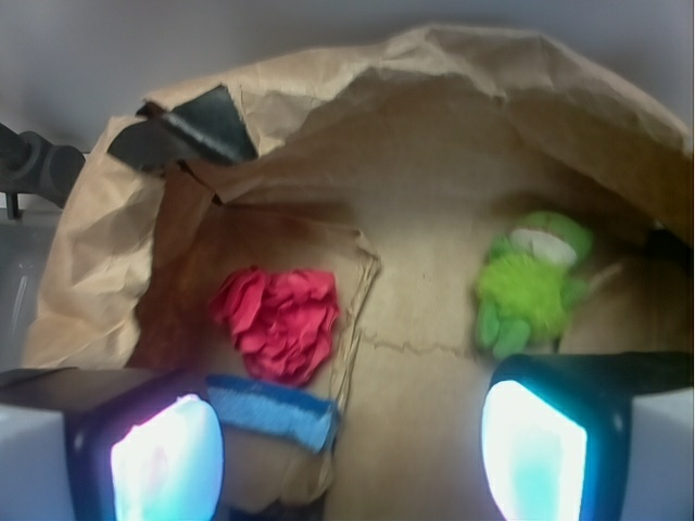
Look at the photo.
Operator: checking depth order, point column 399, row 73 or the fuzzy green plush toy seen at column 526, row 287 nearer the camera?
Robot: point column 399, row 73
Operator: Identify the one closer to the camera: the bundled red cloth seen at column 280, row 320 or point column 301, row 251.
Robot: the bundled red cloth seen at column 280, row 320
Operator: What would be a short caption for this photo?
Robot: Gripper above items on brown paper
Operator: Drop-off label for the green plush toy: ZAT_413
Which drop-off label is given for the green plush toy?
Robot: ZAT_413
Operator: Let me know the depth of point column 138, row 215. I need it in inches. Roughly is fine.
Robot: 4 inches
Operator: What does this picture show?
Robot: A robot gripper's two glowing fingertips are over crumpled brown paper holding a crumpled red item, a blue fuzzy strip and a green plush toy.
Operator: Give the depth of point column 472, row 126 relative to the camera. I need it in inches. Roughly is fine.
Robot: 6 inches
